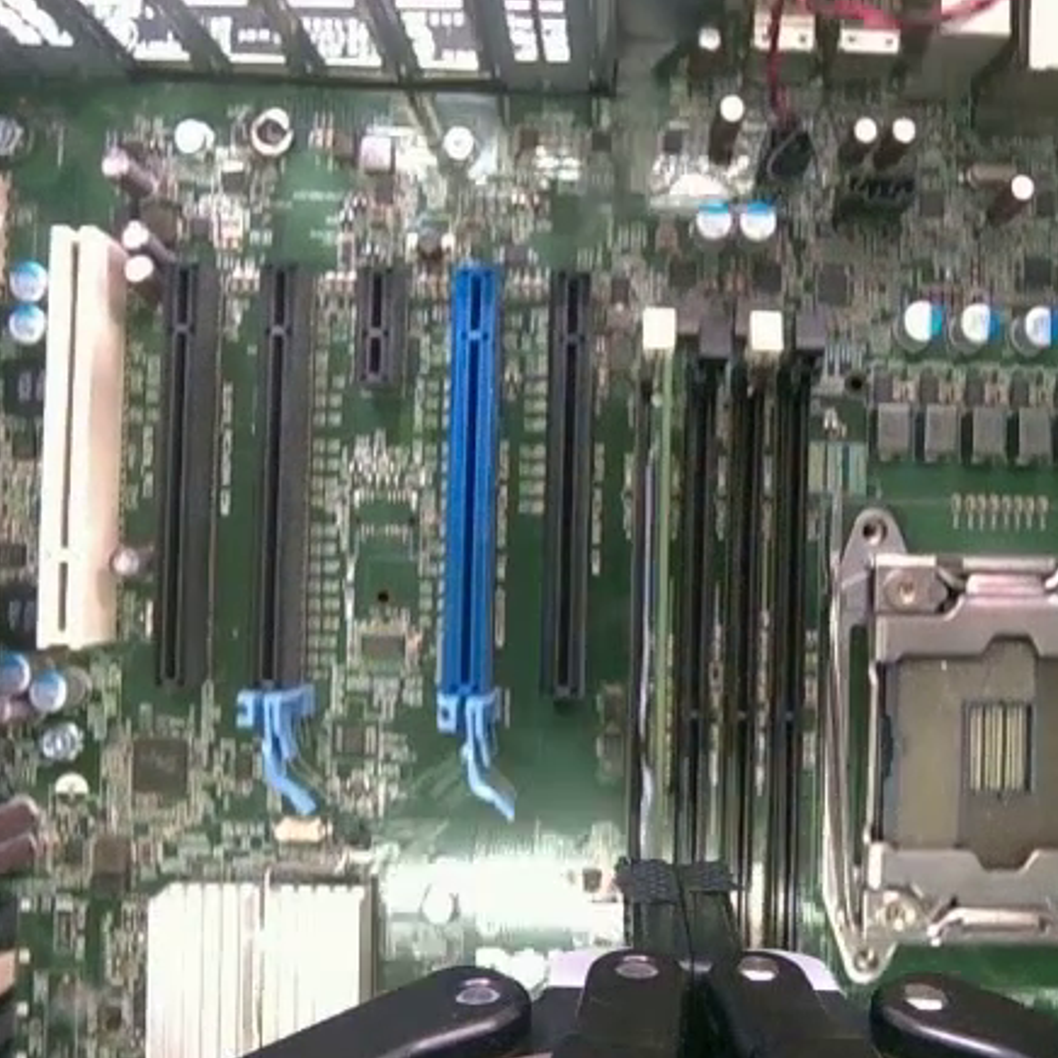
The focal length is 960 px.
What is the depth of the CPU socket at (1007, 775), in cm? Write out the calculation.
Actual span: about 8.4 cm
Edges: (1007, 556), (1007, 942)
Apparent span = 942 - 556 = 386 px
Distance from the camera = focal length * actual span / apparent span = 960 * 8.4 / 386 = 20.9 cm
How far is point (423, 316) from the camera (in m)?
0.211
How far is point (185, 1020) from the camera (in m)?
0.197
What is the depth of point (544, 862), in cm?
20.9
